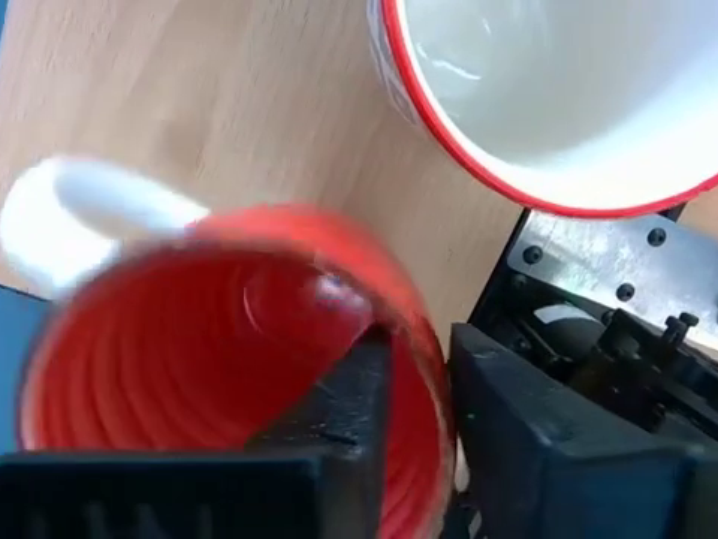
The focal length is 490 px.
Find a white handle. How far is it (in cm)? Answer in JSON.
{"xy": [75, 225], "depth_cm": 18.4}
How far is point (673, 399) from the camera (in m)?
0.114
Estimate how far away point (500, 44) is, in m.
0.178
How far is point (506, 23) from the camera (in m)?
0.176
